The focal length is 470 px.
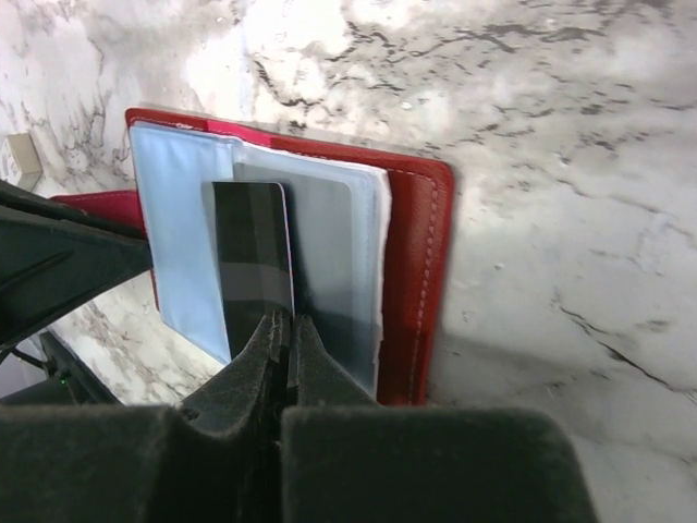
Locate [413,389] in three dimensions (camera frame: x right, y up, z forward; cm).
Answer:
(1.8, -3.7, 13.7)

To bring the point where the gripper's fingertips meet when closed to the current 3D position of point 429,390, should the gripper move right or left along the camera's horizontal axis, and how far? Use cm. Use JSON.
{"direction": "right", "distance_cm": 4.1}

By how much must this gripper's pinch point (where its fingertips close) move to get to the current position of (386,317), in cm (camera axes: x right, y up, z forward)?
(2.8, 0.4, -1.2)

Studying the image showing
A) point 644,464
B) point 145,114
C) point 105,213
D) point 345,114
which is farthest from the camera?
point 105,213

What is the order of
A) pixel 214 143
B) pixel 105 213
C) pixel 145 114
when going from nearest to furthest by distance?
pixel 214 143, pixel 145 114, pixel 105 213

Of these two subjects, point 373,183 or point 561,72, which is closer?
point 561,72

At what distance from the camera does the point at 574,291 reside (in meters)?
0.10

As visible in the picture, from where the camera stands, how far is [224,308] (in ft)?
0.58

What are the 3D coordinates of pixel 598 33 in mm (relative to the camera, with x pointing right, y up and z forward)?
(44, 41, 87)

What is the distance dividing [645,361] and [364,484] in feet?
0.29

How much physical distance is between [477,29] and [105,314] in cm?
31.1

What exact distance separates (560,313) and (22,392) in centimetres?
44.7

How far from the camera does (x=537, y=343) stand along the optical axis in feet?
0.37

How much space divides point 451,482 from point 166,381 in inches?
10.95

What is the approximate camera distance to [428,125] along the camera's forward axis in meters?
0.12

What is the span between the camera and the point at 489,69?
10.2 cm

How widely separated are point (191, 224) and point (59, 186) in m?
0.19

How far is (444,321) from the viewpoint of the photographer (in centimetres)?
12.7

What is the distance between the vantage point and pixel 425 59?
0.361 ft

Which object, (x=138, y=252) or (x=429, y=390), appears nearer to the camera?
(x=429, y=390)

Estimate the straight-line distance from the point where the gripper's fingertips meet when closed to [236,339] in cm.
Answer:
4.0

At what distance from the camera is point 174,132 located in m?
0.18

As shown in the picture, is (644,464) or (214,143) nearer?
(644,464)

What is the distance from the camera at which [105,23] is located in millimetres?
207

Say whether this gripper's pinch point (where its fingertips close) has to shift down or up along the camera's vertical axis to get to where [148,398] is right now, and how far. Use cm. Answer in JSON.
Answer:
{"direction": "down", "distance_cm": 7.3}

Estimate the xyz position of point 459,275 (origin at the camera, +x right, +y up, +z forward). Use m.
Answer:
(0.027, -0.003, 0.120)

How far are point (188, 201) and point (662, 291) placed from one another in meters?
0.15
